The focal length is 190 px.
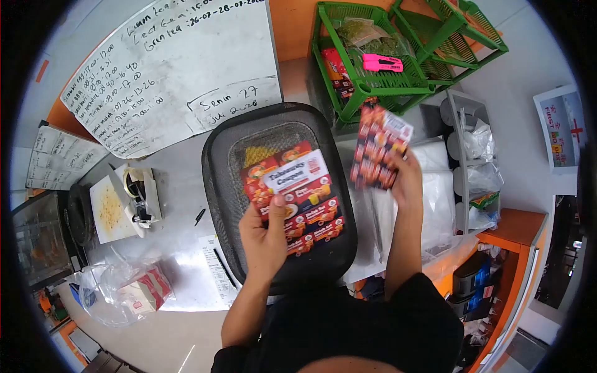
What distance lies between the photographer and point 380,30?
1.007ft

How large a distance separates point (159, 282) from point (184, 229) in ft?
0.76

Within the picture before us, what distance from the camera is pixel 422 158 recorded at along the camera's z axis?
0.49m

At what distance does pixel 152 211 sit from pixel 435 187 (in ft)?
2.77

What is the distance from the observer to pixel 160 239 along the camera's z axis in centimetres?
46.2

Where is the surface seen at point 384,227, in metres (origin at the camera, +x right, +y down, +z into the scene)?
(0.236, 0.113, 0.501)

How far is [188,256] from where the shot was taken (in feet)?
1.56

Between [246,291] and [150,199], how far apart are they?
41.2cm

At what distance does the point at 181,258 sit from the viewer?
1.549ft

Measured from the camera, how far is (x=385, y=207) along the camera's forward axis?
498 mm

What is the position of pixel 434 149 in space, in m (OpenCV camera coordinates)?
(0.431, -0.126, 0.502)

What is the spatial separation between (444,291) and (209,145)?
97.8 cm

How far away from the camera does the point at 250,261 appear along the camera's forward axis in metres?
0.24

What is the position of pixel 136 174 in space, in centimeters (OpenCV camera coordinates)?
(-46.0, -3.9, 38.0)

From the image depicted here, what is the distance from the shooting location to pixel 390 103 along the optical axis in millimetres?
457

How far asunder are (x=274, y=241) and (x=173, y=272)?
491 mm

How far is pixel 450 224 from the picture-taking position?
475mm

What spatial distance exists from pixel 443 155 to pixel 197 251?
2.759 feet
